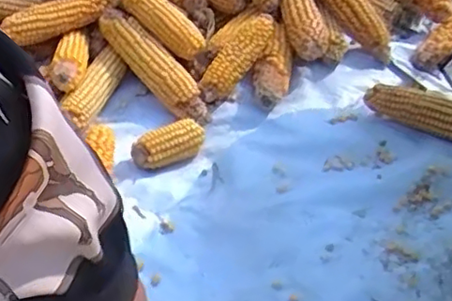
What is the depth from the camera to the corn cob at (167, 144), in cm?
74.4
